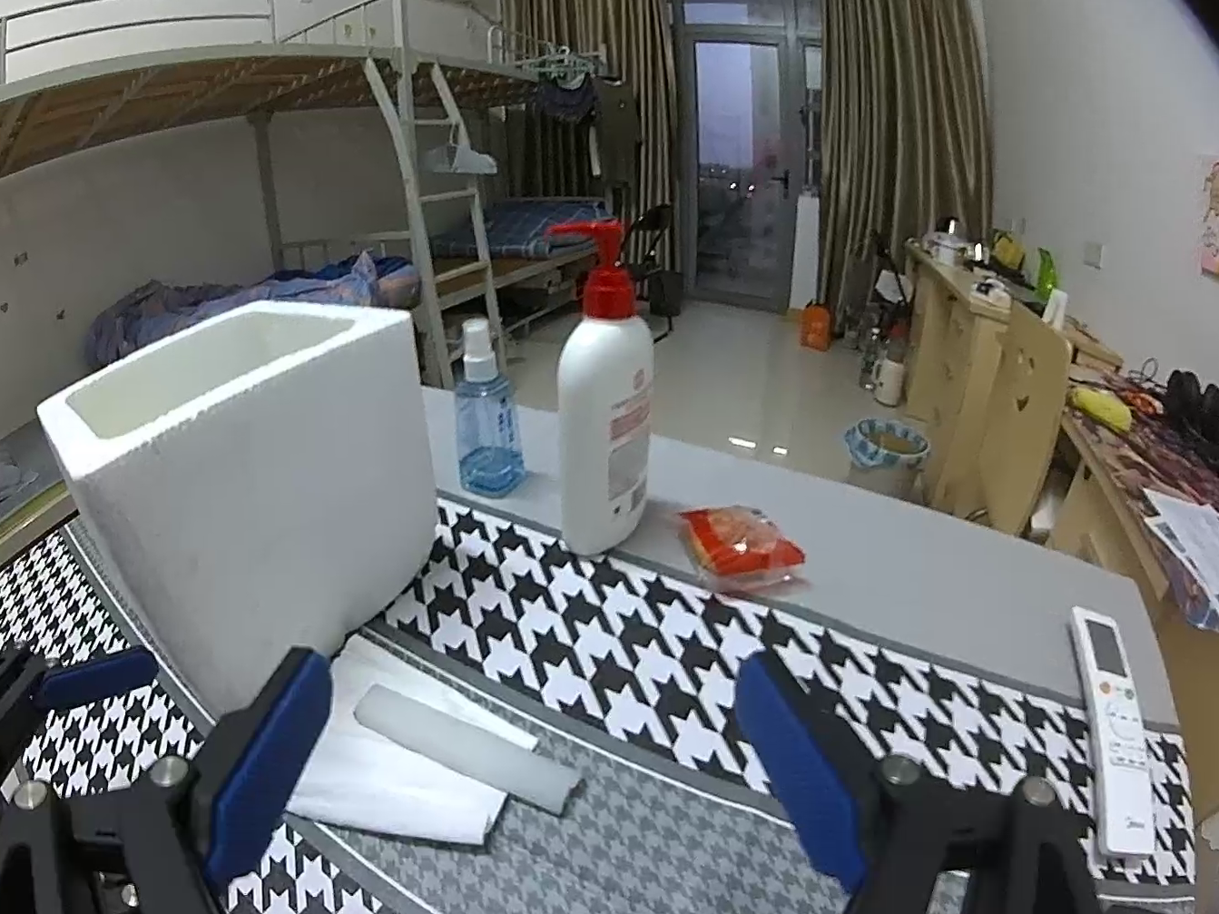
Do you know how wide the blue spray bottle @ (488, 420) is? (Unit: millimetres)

Roughly 42 millimetres.

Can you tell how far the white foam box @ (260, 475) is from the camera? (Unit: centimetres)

Depth: 21.8 centimetres.

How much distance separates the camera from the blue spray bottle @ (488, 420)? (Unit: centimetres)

About 39.2 centimetres.

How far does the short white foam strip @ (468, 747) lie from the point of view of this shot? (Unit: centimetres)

That's 23.3 centimetres.

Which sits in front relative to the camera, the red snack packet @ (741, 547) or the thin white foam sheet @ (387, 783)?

The thin white foam sheet is nearer.

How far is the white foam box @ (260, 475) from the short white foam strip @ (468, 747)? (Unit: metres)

Estimated: 0.151 metres.

